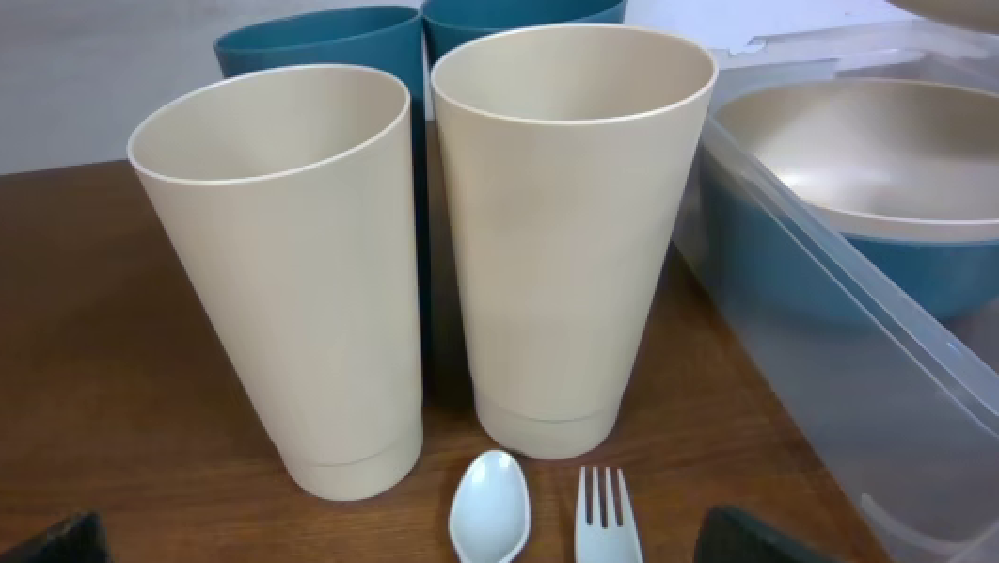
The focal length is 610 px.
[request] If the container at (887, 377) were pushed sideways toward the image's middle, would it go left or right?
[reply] left
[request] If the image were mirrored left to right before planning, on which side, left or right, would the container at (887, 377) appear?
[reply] left
